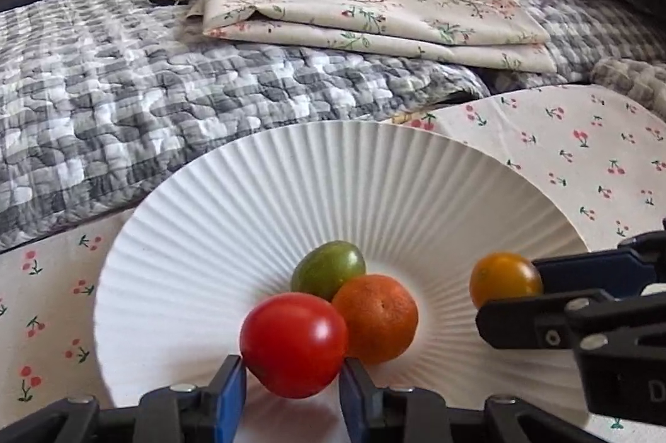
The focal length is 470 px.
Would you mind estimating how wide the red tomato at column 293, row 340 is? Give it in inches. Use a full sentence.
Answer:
The estimated width of the red tomato at column 293, row 340 is 1.3 in.
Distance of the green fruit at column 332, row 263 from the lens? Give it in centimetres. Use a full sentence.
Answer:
The camera sees the green fruit at column 332, row 263 at a depth of 20.3 cm.
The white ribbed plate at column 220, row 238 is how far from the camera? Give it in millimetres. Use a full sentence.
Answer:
The z-distance from the camera to the white ribbed plate at column 220, row 238 is 224 mm.
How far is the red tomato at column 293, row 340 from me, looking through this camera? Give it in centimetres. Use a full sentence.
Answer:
The distance from the camera to the red tomato at column 293, row 340 is 14.0 cm.
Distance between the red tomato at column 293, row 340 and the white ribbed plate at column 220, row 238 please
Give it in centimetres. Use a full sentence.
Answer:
The direct distance between the red tomato at column 293, row 340 and the white ribbed plate at column 220, row 238 works out to 9.8 cm.
